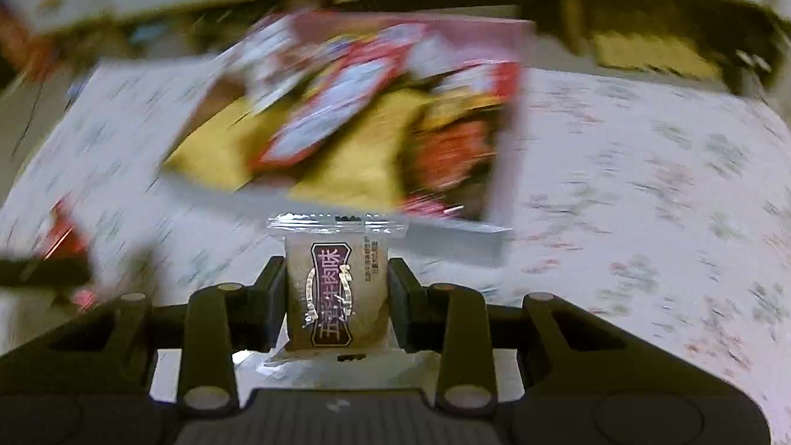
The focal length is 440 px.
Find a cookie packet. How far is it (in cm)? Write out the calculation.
Pixel: (338, 295)
Opposite edges: (335, 350), (337, 215)
Size in pixels = sqrt((337 - 335)^2 + (350 - 215)^2) = 135 px
Physical size: about 4.0 cm
Depth = focal length * physical size / size in pixels = 440 * 4.0 / 135 = 13.0 cm
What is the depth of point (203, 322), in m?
0.078
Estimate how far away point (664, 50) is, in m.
0.684
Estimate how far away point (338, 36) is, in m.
0.392
